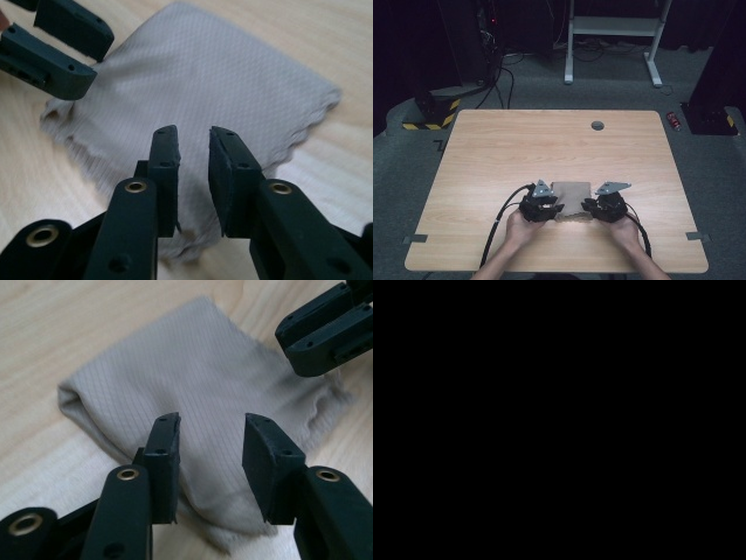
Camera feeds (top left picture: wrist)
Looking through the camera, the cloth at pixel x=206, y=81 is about 0.16 metres away.
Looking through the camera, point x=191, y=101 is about 0.15 metres away.
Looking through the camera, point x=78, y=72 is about 0.11 metres away.
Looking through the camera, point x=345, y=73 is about 0.15 metres away.
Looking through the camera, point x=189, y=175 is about 0.12 metres away.
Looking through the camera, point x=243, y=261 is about 0.11 metres away.
